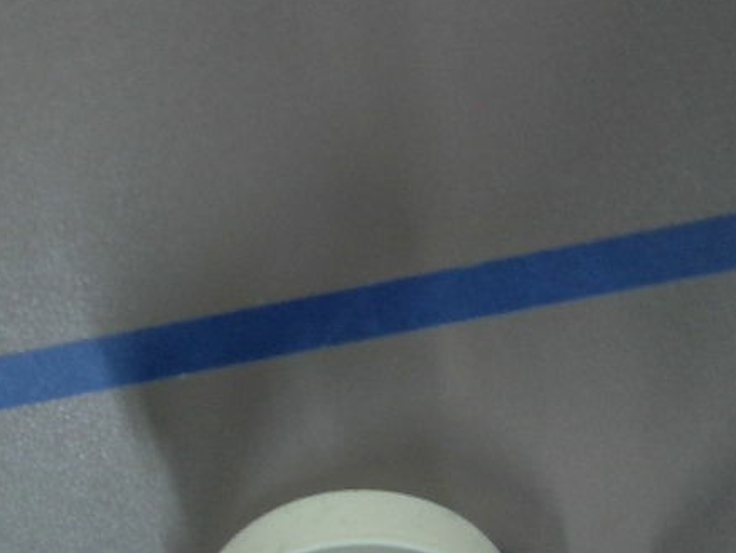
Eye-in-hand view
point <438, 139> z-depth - 4.9 in
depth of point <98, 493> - 5.7 in
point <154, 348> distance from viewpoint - 5.3 in
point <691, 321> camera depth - 5.5 in
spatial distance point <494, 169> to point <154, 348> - 2.6 in
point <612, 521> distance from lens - 6.1 in
